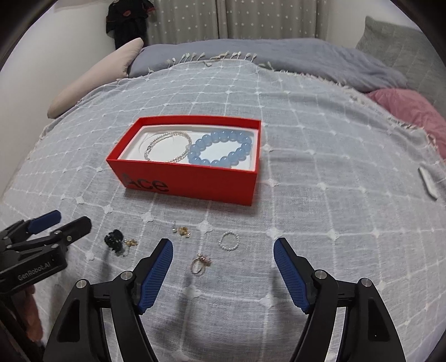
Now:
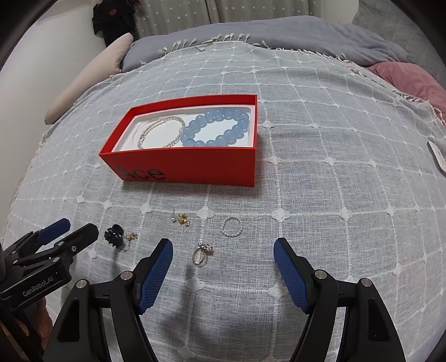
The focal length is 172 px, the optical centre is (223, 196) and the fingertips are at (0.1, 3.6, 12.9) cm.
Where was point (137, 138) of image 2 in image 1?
[144, 149]
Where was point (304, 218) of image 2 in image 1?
[295, 237]
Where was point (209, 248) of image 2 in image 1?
[207, 259]
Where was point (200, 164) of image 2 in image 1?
[203, 182]
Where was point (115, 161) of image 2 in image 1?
[121, 169]
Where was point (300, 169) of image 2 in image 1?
[294, 192]
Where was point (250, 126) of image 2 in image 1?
[252, 150]
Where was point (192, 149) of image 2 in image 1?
[198, 167]
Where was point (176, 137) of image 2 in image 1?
[182, 153]
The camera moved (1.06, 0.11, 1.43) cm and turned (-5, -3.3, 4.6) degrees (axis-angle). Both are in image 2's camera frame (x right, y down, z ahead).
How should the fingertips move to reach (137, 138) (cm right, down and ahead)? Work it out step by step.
Match in image 1: (144, 149)
Lens distortion: too large to triangulate
Estimated depth ≈ 19.1 cm
Right of the camera ≈ -11.0 cm
Down from the camera ≈ -7.4 cm
From the fingertips = (right, down, depth) - fingertips = (-11.0, -7.4, 19.1) - (0.1, 3.6, 12.9) = (-11.1, -11.0, 6.2) cm
Between the fingers? no
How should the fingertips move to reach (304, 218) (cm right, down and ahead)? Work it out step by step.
Match in image 1: (295, 237)
Lens distortion: small
With the camera's turn undone = (295, 237) rotated by (5, 3.3, -4.6) degrees = (308, 216)
Parallax in x = 308 - 304 = 4 px, too small to triangulate
Estimated depth ≈ 15.0 cm
Right of the camera ≈ 7.7 cm
Down from the camera ≈ 2.1 cm
From the fingertips = (right, down, depth) - fingertips = (7.7, 2.1, 15.0) - (0.1, 3.6, 12.9) = (7.6, -1.5, 2.1) cm
Between the fingers? no
